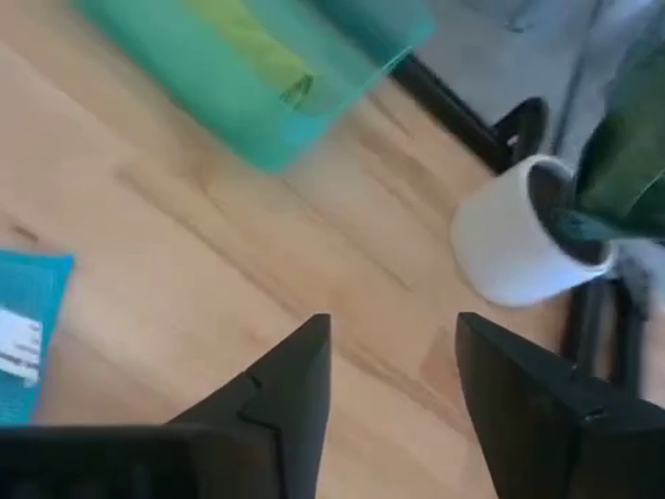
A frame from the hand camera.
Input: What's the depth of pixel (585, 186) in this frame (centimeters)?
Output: 27.4 centimeters
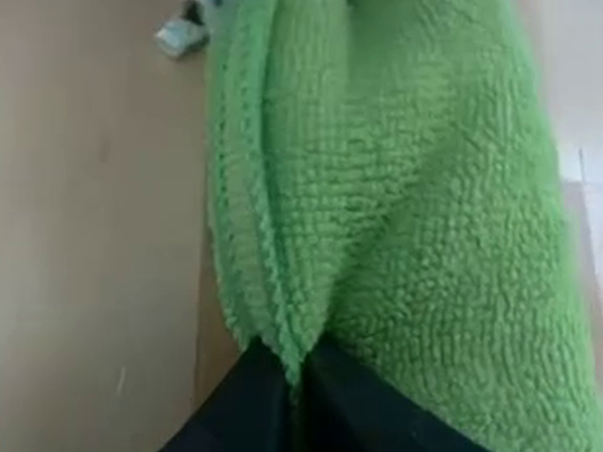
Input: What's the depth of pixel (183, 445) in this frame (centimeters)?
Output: 6.6 centimeters
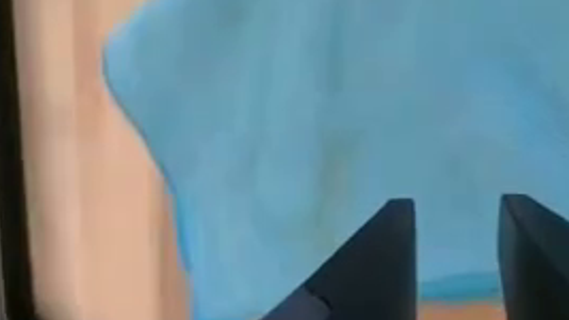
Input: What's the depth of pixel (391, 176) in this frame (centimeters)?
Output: 22.1 centimeters
